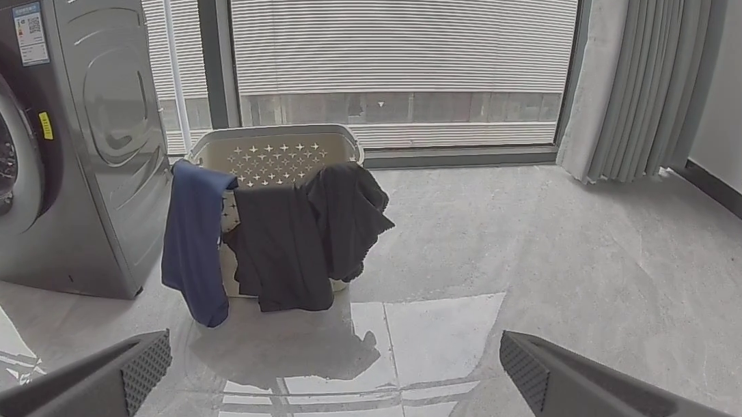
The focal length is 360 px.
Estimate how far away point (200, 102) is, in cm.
135.3
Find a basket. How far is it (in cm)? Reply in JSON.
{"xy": [272, 155], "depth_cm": 91.6}
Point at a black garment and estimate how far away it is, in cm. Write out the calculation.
Location: (346, 196)
Edges: (318, 229), (384, 211)
Size in pixels = sqrt((384 - 318)^2 + (229 - 211)^2) = 68 px
Actual size ≈ 13.2 cm
Depth = focal length * actual size / size in pixels = 360 * 13.2 / 68 = 69.9 cm
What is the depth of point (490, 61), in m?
1.345
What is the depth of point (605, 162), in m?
1.190
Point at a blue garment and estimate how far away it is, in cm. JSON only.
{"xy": [190, 257], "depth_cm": 65.1}
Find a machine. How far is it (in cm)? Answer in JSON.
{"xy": [22, 65], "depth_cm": 52.3}
